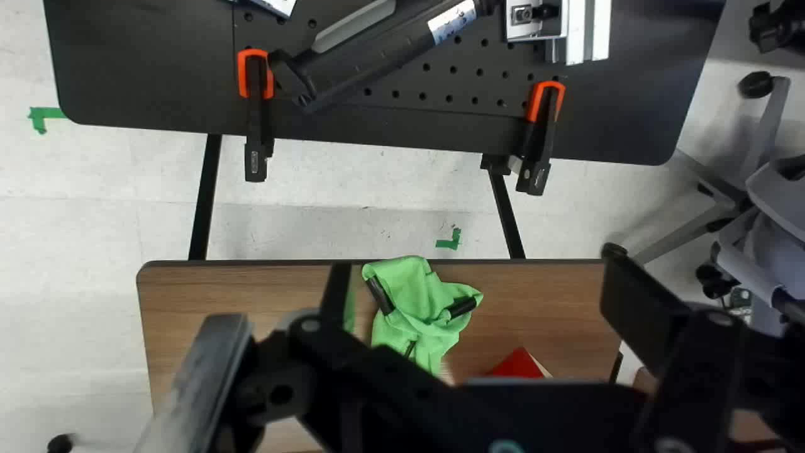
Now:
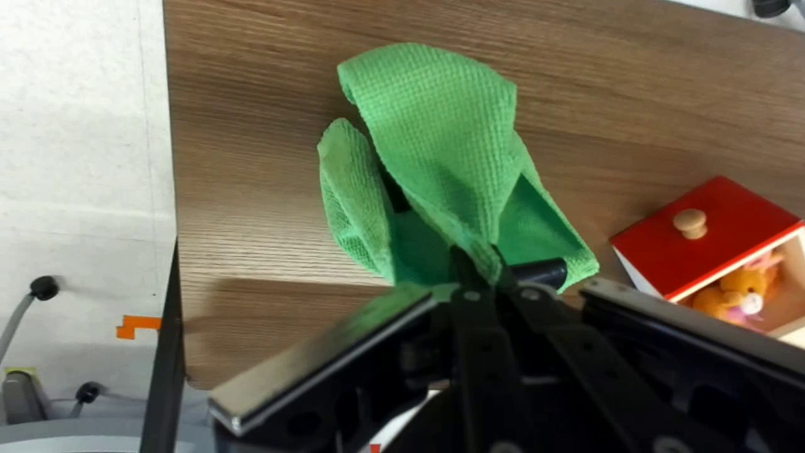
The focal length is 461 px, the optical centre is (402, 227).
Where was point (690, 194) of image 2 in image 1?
[505, 360]
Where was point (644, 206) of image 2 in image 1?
[475, 373]
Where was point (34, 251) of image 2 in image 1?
[52, 414]
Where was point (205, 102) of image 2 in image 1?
[169, 361]
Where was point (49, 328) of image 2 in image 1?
out of view
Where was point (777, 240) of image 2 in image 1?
hidden
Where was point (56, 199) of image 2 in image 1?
[72, 367]
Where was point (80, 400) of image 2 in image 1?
out of view
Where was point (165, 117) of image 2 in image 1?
hidden
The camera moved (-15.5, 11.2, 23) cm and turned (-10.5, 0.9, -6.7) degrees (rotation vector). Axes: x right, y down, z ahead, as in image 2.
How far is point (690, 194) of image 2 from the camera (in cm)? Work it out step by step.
Match in image 1: (505, 360)
Lens distortion: small
Without the rotation = (505, 360) rotated by (10.5, -0.9, 6.7) degrees = (483, 282)
Disparity in x = 483 - 690 = -207 px
Pixels from centre = 483 - 402 = 81 px
Depth = (focal length × move right - pixels from centre × move ahead) / disparity = (461 × (-15.5) - 81 × 23) / (-207) = (-7145.5 - 1863) / (-207) = -9008.5 / (-207) = 43.5 cm
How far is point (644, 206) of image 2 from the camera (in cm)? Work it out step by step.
Match in image 1: (475, 373)
Lens distortion: small
Without the rotation = (475, 373) rotated by (10.5, -0.9, 6.7) degrees = (453, 291)
Disparity in x = 453 - 644 = -191 px
Pixels from centre = 453 - 402 = 51 px
Depth = (focal length × move right - pixels from centre × move ahead) / disparity = (461 × (-15.5) - 51 × 23) / (-191) = (-7145.5 - 1173) / (-191) = -8318.5 / (-191) = 43.6 cm
